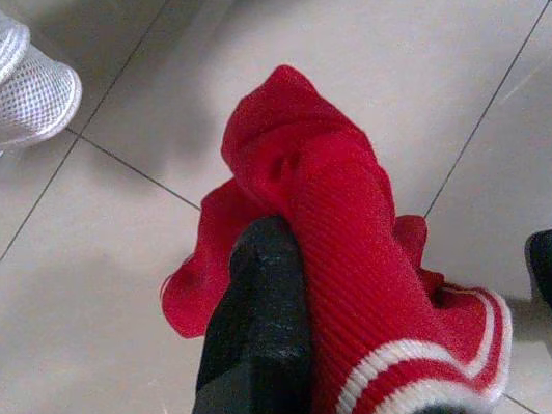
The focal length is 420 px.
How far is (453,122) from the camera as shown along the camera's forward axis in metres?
0.657

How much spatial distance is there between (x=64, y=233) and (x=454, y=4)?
0.758 meters

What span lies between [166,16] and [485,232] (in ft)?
2.190

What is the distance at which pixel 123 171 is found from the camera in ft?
2.413

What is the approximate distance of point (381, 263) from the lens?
0.064m

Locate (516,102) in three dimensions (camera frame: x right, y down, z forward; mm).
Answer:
(364, -159, 648)

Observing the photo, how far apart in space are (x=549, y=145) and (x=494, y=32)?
197 mm

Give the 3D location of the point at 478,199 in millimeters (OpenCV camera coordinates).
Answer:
(302, -11, 637)

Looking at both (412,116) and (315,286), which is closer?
(315,286)

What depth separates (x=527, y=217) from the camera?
0.623m

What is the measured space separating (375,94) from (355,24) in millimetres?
129

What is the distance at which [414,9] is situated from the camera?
27.25 inches

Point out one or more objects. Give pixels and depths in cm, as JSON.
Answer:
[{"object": "red garment", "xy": [348, 258], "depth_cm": 6.5}]

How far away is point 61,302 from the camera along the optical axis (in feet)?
2.351

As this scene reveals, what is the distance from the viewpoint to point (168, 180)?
724mm

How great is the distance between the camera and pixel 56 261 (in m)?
0.729
